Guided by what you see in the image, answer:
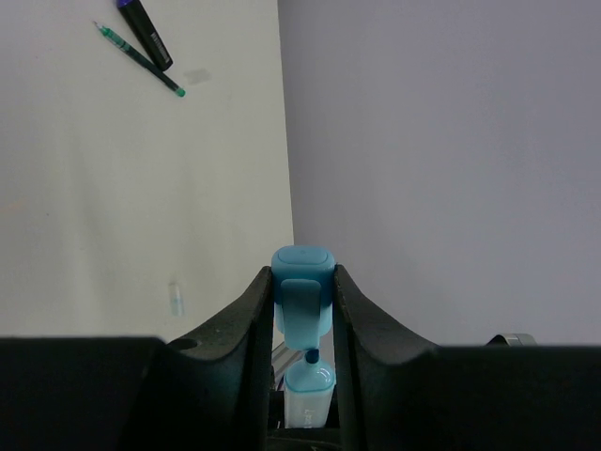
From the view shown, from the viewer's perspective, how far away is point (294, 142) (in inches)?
31.16

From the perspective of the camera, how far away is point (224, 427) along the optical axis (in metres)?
0.064

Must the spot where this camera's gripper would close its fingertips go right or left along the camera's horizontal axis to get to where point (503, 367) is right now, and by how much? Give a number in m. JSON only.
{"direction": "right", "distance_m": 0.020}

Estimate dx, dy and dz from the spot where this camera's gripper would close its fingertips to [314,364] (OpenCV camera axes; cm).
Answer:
(0.5, 4.2, 1.3)

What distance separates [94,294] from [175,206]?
0.140 metres

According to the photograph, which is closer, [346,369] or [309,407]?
[346,369]

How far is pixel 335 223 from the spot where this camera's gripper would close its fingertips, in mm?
631

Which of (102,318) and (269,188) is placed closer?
(102,318)

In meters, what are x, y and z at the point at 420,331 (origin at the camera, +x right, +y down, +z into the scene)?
(0.228, 0.208, 0.733)

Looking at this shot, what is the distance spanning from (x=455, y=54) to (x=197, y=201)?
0.516 m

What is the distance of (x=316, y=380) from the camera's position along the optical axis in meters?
0.164

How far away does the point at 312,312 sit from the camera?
141mm

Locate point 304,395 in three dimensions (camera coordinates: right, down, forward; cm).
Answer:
(-0.1, 7.5, 16.4)

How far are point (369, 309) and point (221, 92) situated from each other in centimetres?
50.1

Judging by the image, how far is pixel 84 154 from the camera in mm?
342

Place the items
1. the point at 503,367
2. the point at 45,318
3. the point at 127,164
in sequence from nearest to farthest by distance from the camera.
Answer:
the point at 503,367, the point at 45,318, the point at 127,164

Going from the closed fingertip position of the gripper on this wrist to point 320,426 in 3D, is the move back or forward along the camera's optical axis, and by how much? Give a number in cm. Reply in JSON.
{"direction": "forward", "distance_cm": 5.0}

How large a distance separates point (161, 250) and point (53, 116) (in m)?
0.174

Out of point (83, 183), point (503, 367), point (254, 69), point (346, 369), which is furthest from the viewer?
point (254, 69)

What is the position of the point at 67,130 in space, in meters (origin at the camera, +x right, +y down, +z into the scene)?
(-0.214, -0.087, 0.327)

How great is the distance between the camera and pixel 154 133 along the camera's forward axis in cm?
41.9

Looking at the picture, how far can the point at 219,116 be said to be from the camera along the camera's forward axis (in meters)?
0.529

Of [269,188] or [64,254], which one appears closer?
[64,254]

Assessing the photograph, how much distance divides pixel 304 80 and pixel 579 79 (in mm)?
482

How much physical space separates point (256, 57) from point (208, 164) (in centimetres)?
24.0

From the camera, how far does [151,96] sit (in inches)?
16.37

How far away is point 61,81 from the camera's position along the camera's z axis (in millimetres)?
322
